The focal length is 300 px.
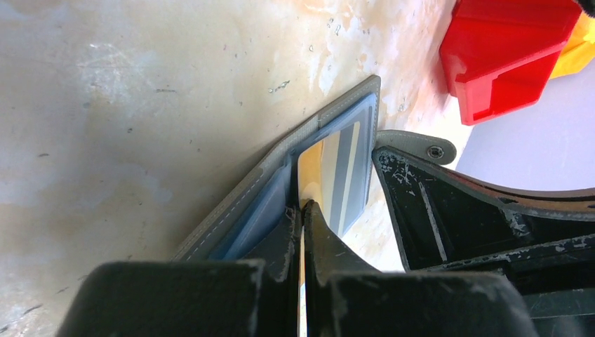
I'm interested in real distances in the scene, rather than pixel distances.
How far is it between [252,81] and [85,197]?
0.060 metres

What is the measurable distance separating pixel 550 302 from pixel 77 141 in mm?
181

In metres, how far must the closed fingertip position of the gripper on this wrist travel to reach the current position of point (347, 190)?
0.045

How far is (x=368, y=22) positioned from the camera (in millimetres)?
149

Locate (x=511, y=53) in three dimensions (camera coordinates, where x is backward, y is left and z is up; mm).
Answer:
(-216, -151, 83)

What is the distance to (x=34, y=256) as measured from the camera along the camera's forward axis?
7.0cm

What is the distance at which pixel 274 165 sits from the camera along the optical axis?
12.4 centimetres

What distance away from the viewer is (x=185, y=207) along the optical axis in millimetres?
101

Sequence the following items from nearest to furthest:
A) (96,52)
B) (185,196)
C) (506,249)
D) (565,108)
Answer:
(96,52), (185,196), (506,249), (565,108)

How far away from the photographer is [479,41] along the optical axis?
230mm

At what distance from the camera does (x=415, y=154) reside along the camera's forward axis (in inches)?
7.72

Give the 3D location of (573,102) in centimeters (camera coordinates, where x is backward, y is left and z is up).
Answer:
(-58.0, -52.5, 12.7)

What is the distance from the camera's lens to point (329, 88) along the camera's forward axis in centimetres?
14.2

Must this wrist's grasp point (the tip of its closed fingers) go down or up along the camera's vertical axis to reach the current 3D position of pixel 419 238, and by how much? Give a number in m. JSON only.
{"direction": "down", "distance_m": 0.023}

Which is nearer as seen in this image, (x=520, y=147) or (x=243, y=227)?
(x=243, y=227)

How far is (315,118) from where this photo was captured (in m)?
0.139

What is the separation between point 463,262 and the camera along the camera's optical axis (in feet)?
0.516

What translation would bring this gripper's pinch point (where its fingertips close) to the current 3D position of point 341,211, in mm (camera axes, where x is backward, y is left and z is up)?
(-36, -24, -7)

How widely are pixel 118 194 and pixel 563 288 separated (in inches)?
6.87

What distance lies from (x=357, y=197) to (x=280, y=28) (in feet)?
0.412

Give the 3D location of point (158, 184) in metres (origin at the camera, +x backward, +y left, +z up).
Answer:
(-0.090, 0.043, -0.005)

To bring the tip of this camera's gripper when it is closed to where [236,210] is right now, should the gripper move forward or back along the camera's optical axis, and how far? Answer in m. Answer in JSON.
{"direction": "back", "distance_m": 0.036}

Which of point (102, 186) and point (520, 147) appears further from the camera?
point (520, 147)

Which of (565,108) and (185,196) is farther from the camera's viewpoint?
(565,108)

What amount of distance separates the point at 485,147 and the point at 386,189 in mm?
562

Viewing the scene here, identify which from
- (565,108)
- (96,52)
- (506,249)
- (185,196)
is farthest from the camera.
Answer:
(565,108)
